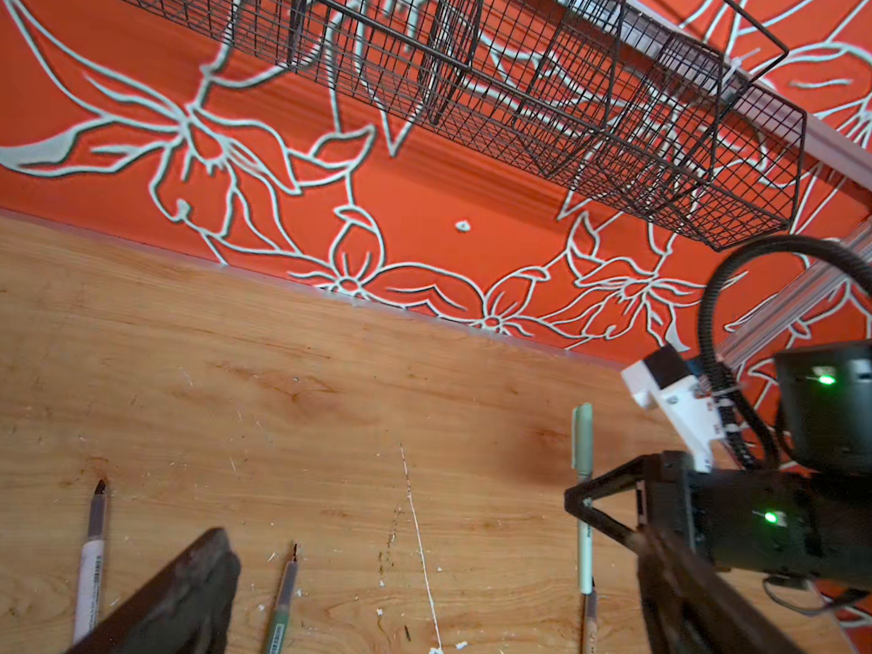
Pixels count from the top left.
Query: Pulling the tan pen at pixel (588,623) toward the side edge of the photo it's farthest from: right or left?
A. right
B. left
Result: B
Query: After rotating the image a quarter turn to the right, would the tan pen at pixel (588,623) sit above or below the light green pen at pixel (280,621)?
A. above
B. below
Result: B
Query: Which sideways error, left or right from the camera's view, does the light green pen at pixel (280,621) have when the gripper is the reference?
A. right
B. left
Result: B
